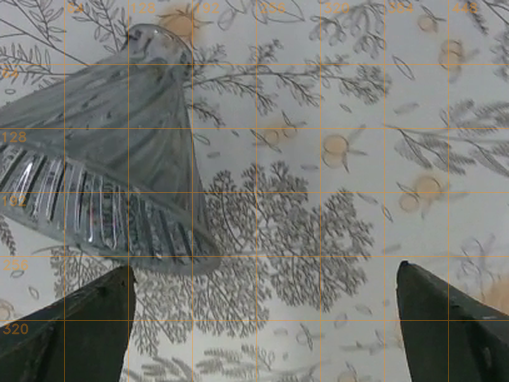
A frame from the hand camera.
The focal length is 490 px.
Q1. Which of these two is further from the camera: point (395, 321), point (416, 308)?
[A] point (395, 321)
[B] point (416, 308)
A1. A

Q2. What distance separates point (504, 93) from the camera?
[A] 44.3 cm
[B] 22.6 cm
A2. B

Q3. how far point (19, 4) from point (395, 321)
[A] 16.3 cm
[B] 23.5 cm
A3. B

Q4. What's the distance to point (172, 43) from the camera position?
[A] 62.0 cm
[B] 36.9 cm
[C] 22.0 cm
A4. C

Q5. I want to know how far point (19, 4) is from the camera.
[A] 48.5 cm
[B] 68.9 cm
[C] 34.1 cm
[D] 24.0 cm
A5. D

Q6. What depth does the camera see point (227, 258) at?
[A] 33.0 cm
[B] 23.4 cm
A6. B

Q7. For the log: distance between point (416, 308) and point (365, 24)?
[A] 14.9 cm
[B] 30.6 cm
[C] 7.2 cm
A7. A

